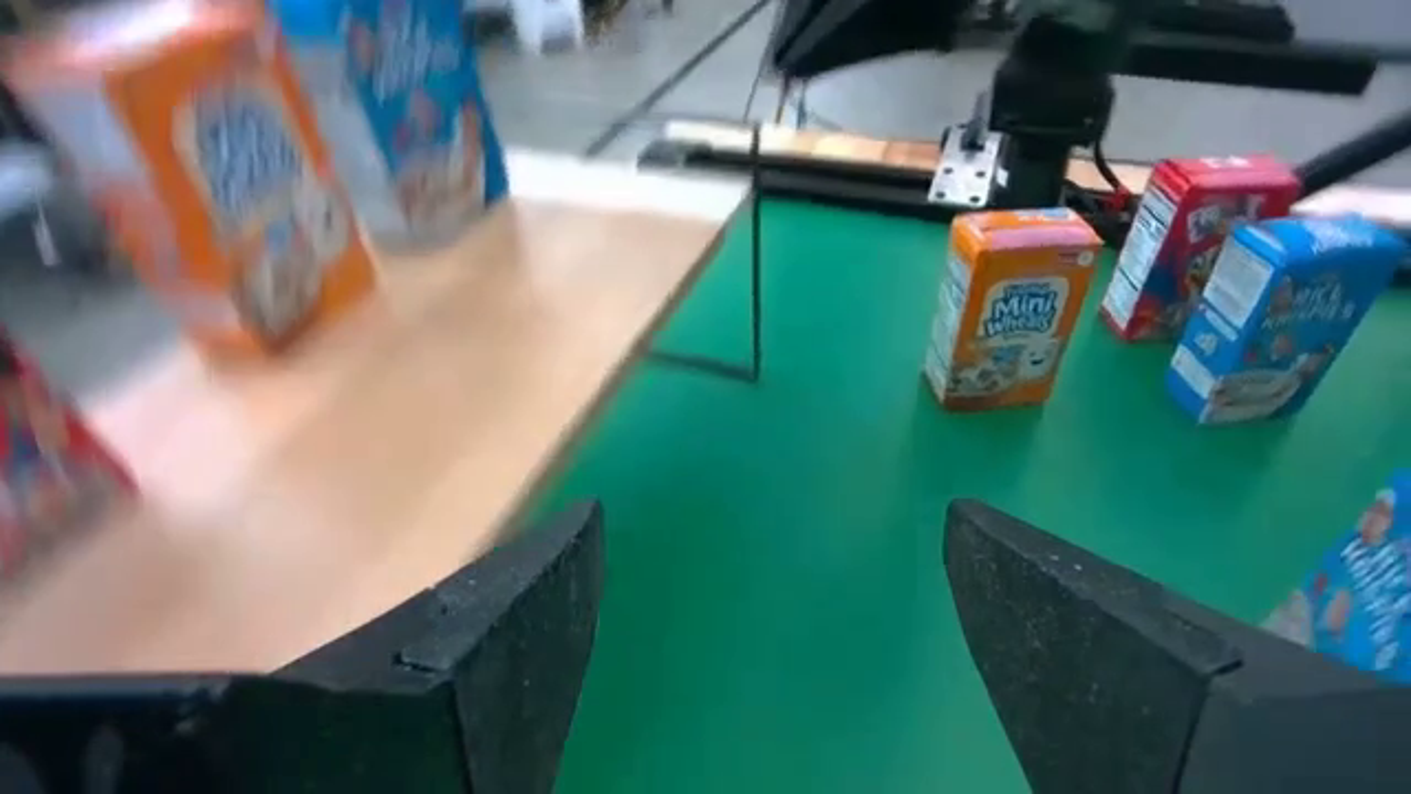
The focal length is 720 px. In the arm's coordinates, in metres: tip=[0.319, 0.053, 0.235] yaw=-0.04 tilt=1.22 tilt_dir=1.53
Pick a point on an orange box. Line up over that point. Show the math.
Orange box: at (1017, 279)
Going straight down, the gripper lands: below the image
Offset right in the image ≈ 0.162 m
Offset up in the image ≈ 0.284 m
Image right, in the arm's axes = (cos(yaw), sin(yaw)) = (cos(-0.04), sin(-0.04)) = (0.999, -0.040)
Image up, in the arm's axes = (-sin(yaw), cos(yaw)) = (0.040, 0.999)
Move = offset right × image right + offset up × image up = 0.162 × (0.999, -0.040) + 0.284 × (0.040, 0.999) = (0.173, 0.277) m
Target = tip + move = (0.319, 0.053) + (0.173, 0.277) = (0.492, 0.330) m
Distance to move = √(0.173² + 0.277²) = 0.327 m
Already lined up (within 0.02 m)? 0.327 ≥ 0.02, so no
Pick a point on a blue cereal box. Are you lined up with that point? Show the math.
Blue cereal box: at (1306, 267)
Going straight down, the gripper lands: below the image
Offset right in the image ≈ 0.307 m
Offset up in the image ≈ 0.264 m
Image right, in the arm's axes = (cos(yaw), sin(yaw)) = (cos(-0.04), sin(-0.04)) = (0.999, -0.040)
Image up, in the arm's axes = (-sin(yaw), cos(yaw)) = (0.040, 0.999)
Move = offset right × image right + offset up × image up = 0.307 × (0.999, -0.040) + 0.264 × (0.040, 0.999) = (0.317, 0.251) m
Target = tip + move = (0.319, 0.053) + (0.317, 0.251) = (0.636, 0.304) m
Distance to move = √(0.317² + 0.251²) = 0.404 m
Lined up (within 0.02 m)? 0.404 ≥ 0.02, so no
